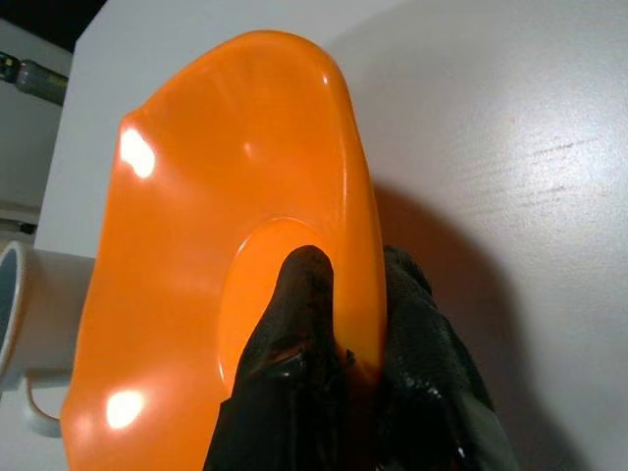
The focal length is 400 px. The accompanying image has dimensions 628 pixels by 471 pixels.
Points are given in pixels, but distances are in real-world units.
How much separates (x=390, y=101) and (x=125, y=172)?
128 mm

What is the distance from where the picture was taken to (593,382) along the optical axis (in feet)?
0.317

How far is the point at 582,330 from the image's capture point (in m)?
0.100

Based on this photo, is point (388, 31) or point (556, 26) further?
point (388, 31)

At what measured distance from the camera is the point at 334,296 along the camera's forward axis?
0.215ft

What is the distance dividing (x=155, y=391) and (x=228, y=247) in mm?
76

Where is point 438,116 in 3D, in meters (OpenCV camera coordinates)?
(0.044, -0.043, 0.143)

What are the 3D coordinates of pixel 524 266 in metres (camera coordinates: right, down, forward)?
(0.059, 0.009, 0.113)

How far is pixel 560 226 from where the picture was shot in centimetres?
10.9

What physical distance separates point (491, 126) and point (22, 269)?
25.5 centimetres

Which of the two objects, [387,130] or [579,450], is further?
[387,130]

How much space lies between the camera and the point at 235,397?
0.203 ft

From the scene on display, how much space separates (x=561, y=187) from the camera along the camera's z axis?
4.36 inches

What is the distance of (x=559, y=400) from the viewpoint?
0.329 ft

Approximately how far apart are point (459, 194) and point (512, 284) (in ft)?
0.111

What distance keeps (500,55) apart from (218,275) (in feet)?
0.464

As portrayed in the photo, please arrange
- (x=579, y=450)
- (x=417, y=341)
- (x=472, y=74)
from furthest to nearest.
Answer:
(x=472, y=74), (x=579, y=450), (x=417, y=341)

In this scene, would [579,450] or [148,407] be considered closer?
[579,450]

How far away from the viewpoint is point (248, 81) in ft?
0.413

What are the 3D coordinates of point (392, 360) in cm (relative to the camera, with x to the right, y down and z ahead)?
(1.2, 1.9, 6.0)

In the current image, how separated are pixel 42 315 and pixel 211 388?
126 mm

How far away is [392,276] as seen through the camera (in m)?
0.073

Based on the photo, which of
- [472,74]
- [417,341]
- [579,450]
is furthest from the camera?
[472,74]
